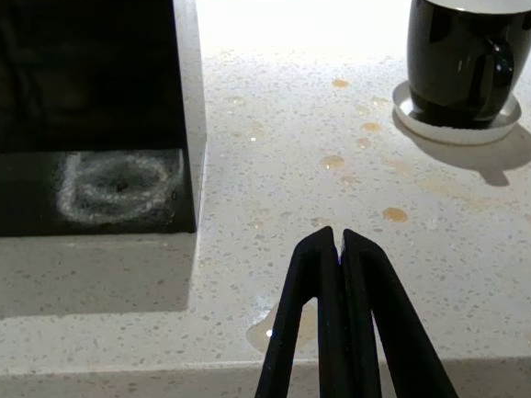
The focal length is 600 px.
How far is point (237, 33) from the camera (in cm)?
64.9
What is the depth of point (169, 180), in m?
0.354
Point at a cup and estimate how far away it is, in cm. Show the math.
Location: (475, 10)
Endpoints: (408, 42), (526, 57)
Span in the image = √((526 - 408)² + (57 - 42)²) = 119 px
True span ≈ 8.6 cm
Distance from the camera = focal length · true span / span in the image = 600 · 8.6 / 119 = 43.4 cm
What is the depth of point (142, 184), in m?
0.356
